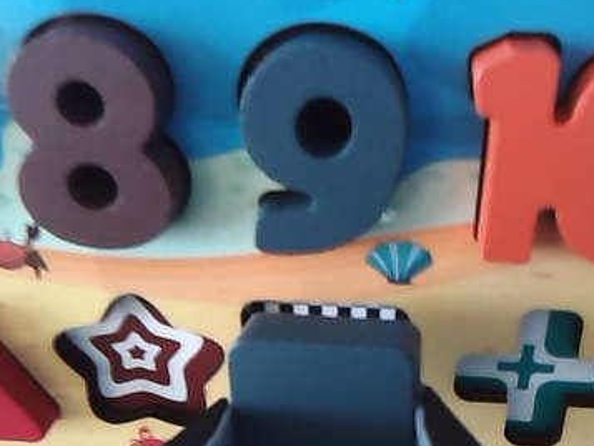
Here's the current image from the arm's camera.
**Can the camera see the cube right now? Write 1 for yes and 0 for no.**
1

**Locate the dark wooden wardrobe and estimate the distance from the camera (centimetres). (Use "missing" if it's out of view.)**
missing

